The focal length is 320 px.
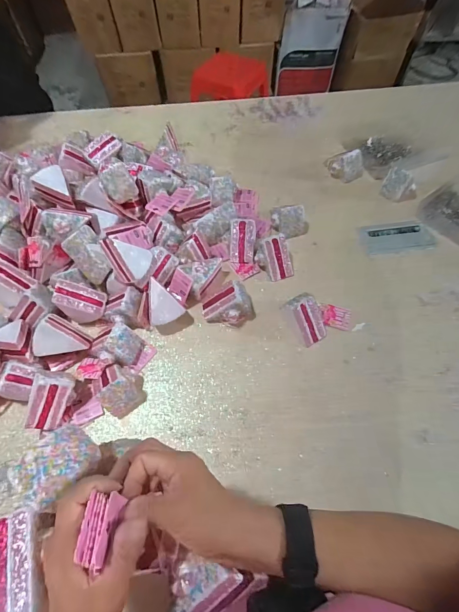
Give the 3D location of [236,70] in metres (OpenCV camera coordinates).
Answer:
(0.046, -1.663, 2.261)

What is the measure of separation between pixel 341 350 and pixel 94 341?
46.7 centimetres

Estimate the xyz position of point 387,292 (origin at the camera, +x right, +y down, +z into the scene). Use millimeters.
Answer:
(338, -29, 686)

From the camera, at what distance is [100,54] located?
2.179 m

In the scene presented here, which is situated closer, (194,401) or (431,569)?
(431,569)

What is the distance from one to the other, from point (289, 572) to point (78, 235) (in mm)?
626

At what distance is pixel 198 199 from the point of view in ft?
2.470

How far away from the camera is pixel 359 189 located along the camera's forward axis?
88.6 cm

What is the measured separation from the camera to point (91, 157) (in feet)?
2.635

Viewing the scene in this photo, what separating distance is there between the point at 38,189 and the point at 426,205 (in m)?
0.946

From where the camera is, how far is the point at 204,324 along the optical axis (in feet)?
2.112

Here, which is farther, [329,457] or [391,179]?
[391,179]

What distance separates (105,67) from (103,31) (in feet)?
0.657

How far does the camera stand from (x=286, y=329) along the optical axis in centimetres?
62.9

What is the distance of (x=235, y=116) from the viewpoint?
1055 millimetres

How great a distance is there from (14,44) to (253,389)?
4.114ft

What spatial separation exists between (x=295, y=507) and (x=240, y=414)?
276mm

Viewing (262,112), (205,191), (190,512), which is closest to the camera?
(190,512)

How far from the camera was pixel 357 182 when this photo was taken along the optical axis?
0.898 meters

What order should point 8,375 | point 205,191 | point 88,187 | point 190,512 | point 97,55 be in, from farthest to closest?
1. point 97,55
2. point 205,191
3. point 88,187
4. point 8,375
5. point 190,512

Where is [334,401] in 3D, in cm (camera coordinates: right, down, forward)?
(18.9, 17.1, 57.4)

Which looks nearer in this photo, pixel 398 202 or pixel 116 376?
pixel 116 376

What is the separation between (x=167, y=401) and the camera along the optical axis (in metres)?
0.570
